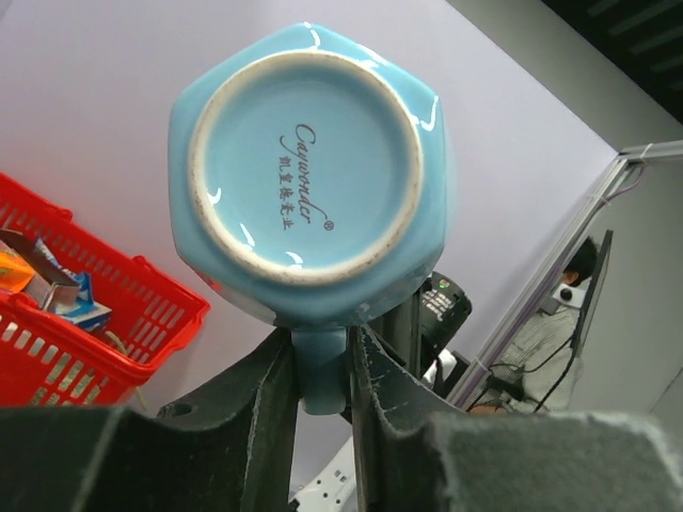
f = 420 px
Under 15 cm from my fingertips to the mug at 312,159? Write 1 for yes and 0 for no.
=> 1
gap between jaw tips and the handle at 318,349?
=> 3.4 cm
